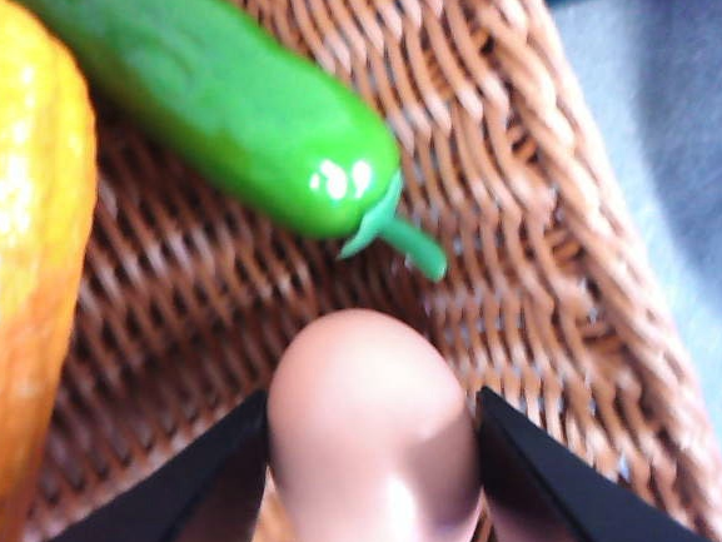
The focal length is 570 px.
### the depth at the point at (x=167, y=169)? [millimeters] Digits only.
129

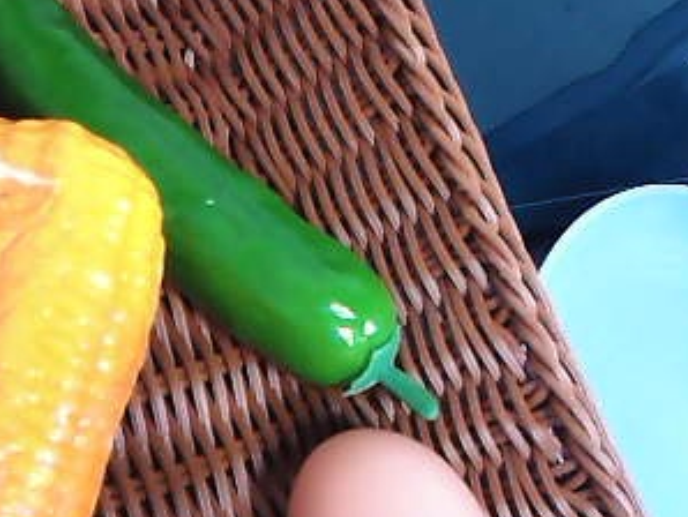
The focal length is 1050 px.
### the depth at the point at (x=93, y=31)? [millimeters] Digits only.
293

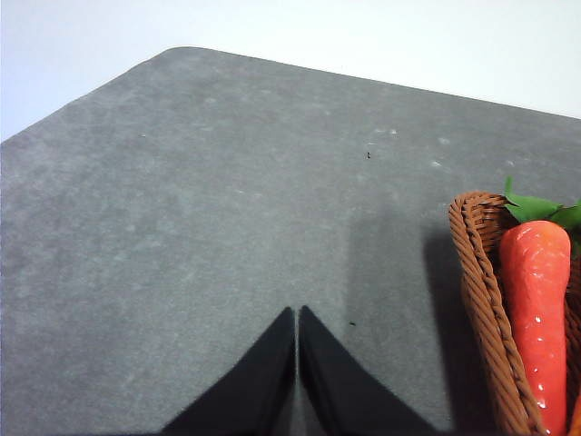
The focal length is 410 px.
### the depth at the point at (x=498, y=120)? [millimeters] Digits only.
637

